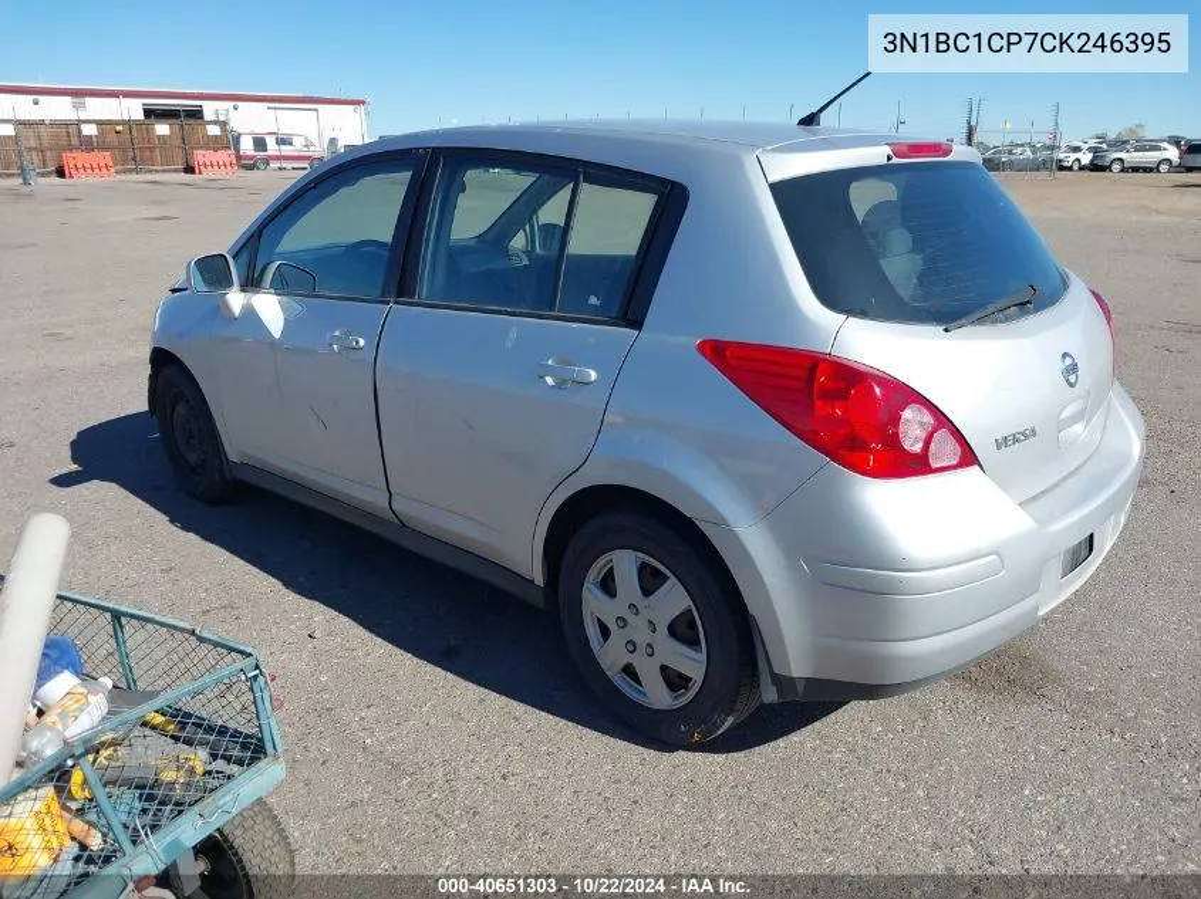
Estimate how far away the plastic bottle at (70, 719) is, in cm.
227.1
